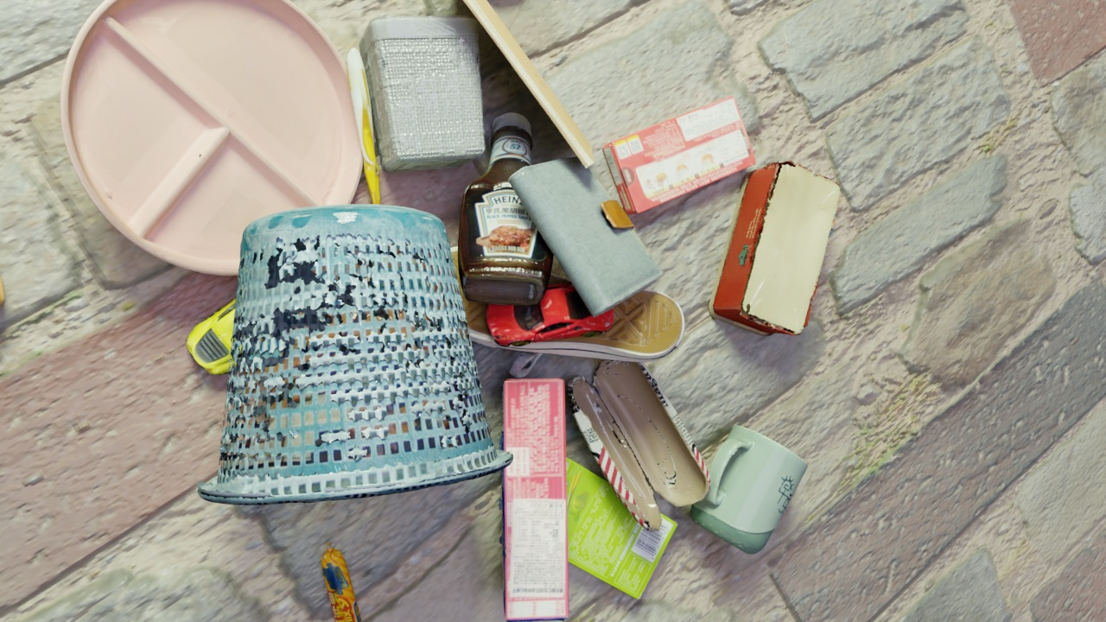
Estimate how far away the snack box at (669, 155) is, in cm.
80.3
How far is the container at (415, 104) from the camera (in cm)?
68.0
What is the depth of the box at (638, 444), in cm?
74.9
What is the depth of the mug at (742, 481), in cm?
78.6
